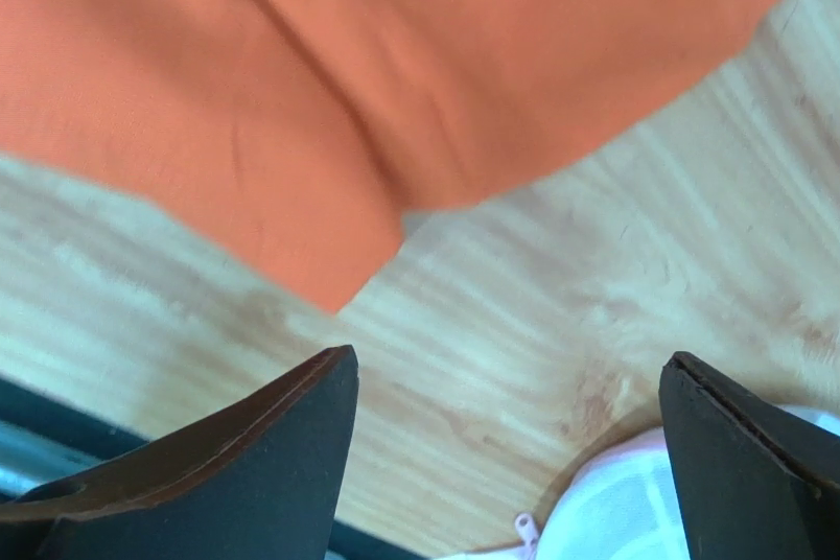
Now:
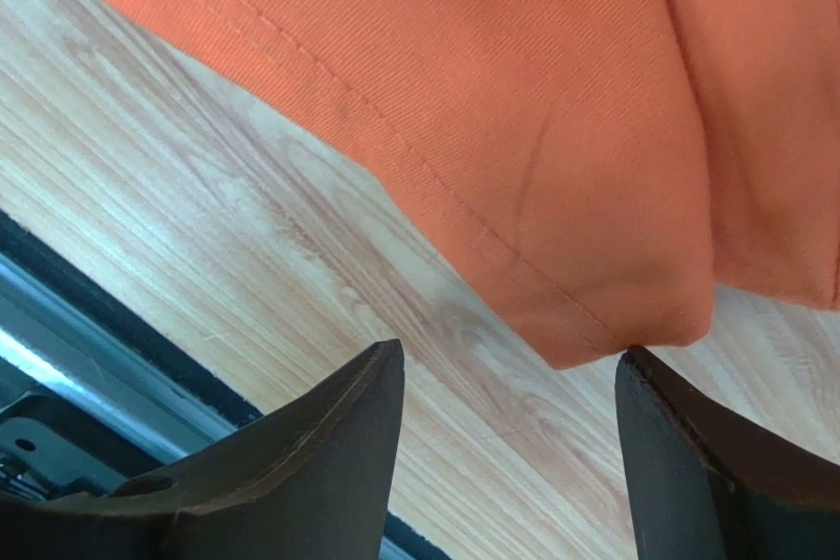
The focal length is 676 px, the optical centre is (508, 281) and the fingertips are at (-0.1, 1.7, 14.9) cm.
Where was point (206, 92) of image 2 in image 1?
[23, 184]
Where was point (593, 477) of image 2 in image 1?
[418, 403]
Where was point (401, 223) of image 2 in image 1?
[195, 239]
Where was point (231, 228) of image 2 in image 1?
[69, 284]
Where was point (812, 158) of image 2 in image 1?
[401, 94]
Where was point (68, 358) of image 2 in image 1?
out of view
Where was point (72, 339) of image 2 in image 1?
out of view
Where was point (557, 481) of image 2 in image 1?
[393, 416]
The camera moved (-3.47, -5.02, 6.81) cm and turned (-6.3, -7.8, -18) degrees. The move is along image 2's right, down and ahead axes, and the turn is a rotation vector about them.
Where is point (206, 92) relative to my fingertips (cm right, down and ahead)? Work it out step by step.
Same point in image 1: (23, 184)
Lens distortion: small
With the camera's turn undone = (23, 184) rotated by (6.3, 7.8, 18) degrees = (197, -7)
Parallax in y = -7 - 92 = -99 px
Pixels from centre = -7 - 281 = -288 px
Depth = (focal length * move down - pixels from centre * move ahead) / parallax = (676 * (-5.02) - (-288) * 6.81) / (-99) = (-3393.52 - (-1961.28)) / (-99) = -1432.24 / (-99) = 14.5 cm
Right of the camera = (x - centre x) * depth / focal length = (206 - 508) * 14.5 / 676 = -6.5 cm
Down from the camera = (y - centre y) * depth / focal length = (92 - 281) * 14.5 / 676 = -4.1 cm
From the fingertips = (right, down, depth) - fingertips = (-6.5, -4.1, 14.5) - (-0.1, 1.7, 14.9) = (-6.4, -5.8, -0.4) cm
Would the fingertips close on that exact spot? no
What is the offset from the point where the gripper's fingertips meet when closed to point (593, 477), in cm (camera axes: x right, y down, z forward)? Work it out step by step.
Same point in image 1: (418, 403)
Lens distortion: small
With the camera's turn undone = (418, 403) rotated by (6.3, 7.8, 18) degrees = (489, 309)
Parallax in y = 309 - 477 = -168 px
Pixels from centre = 309 - 281 = 28 px
Depth = (focal length * move down - pixels from centre * move ahead) / parallax = (676 * (-5.02) - 28 * 6.81) / (-168) = (-3393.52 - 190.68) / (-168) = -3584.2 / (-168) = 21.3 cm
Right of the camera = (x - centre x) * depth / focal length = (593 - 508) * 21.3 / 676 = 2.7 cm
Down from the camera = (y - centre y) * depth / focal length = (477 - 281) * 21.3 / 676 = 6.2 cm
From the fingertips = (right, down, depth) - fingertips = (2.7, 6.2, 21.3) - (-0.1, 1.7, 14.9) = (2.8, 4.5, 6.4) cm
Would the fingertips close on that exact spot? no
